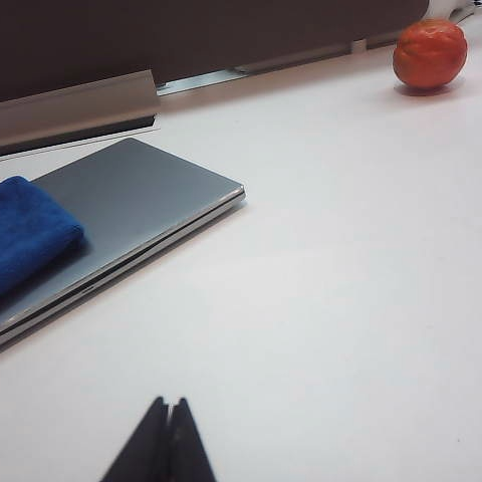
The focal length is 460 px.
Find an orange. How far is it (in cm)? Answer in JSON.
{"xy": [430, 53], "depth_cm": 51.0}
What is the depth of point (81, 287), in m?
0.347
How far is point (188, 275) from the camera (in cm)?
35.2
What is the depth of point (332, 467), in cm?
21.3
